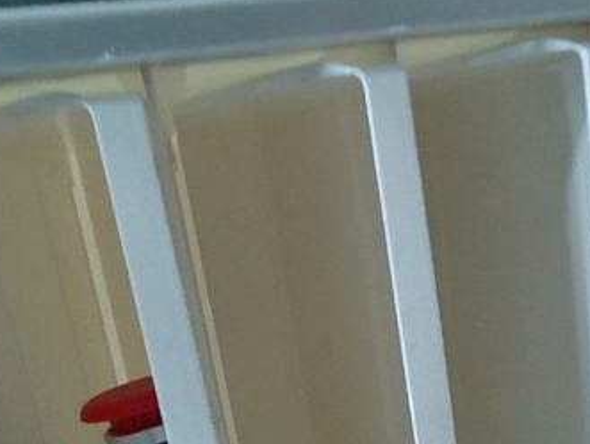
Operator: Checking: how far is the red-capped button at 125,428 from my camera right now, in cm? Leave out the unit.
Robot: 22.4
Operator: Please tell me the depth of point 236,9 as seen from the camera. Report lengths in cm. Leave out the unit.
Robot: 16.9
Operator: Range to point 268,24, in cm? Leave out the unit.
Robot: 17.1
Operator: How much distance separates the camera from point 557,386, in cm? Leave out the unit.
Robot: 21.6
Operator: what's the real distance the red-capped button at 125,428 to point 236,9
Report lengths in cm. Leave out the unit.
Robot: 13.3
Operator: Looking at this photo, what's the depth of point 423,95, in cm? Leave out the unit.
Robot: 20.0
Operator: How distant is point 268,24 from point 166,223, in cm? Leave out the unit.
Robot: 5.4
